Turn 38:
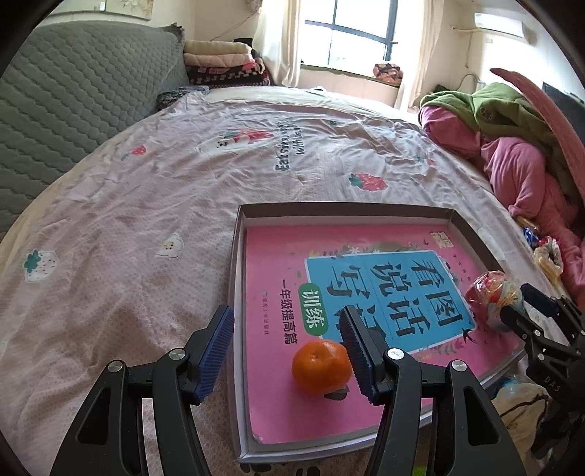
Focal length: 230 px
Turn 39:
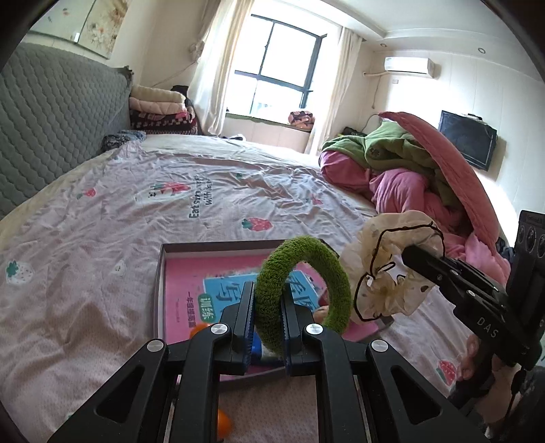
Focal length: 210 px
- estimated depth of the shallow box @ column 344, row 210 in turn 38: 0.25m
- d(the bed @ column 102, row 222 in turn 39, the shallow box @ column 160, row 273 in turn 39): 0.21m
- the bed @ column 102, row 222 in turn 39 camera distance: 0.33m
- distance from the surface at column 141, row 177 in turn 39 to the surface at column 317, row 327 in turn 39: 0.67m
